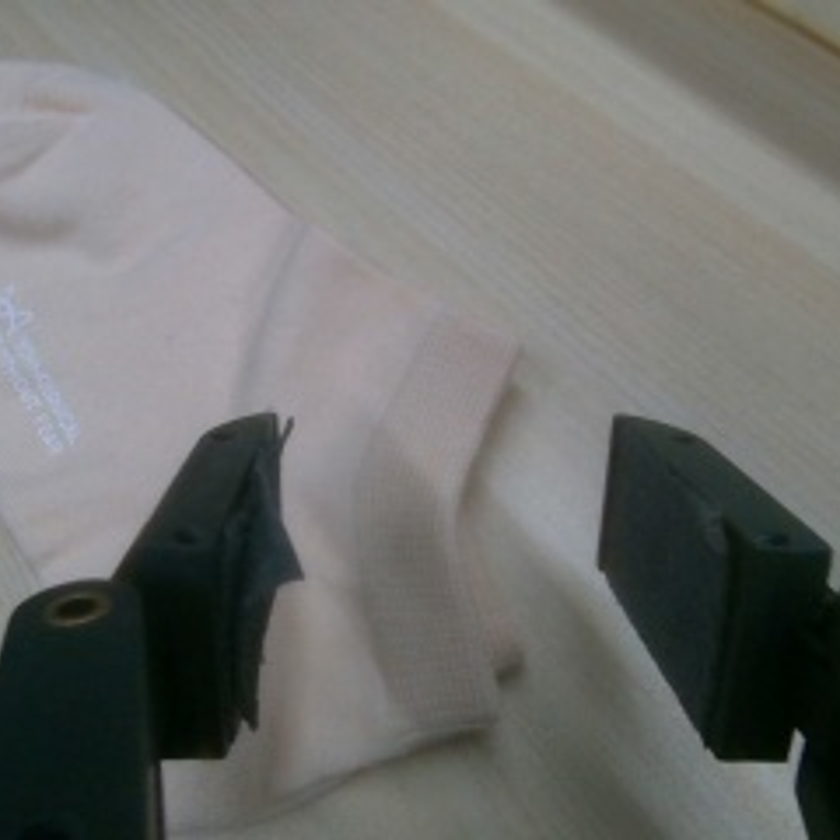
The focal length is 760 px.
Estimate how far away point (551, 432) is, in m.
0.140
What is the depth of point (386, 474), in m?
0.140
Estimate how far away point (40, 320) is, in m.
0.167
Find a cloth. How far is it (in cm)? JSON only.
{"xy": [113, 306], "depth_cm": 16.6}
